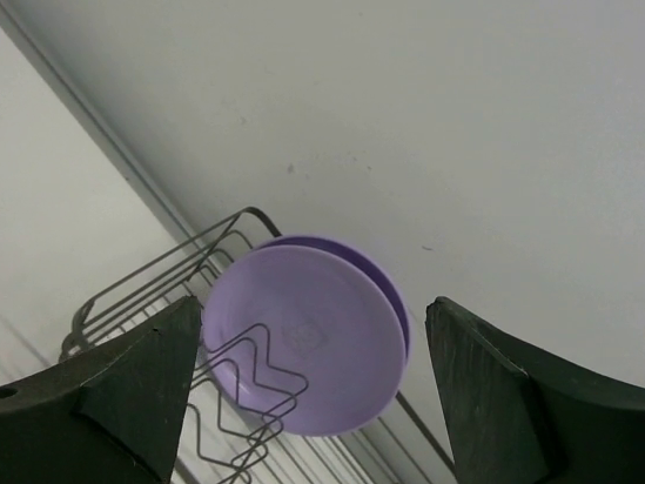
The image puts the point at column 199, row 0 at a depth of 49.6 cm.
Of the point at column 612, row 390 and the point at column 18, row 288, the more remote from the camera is the point at column 18, row 288.
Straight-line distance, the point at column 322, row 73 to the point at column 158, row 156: 23.7 cm.
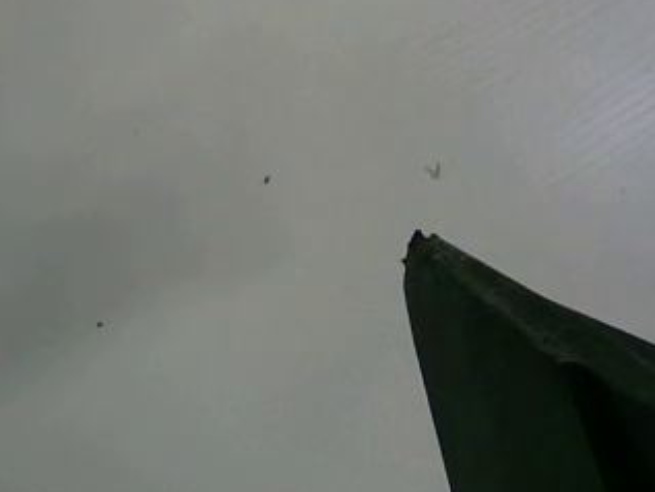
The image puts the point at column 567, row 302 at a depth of 36.8 cm.
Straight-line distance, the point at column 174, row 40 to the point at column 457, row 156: 12.3 cm.
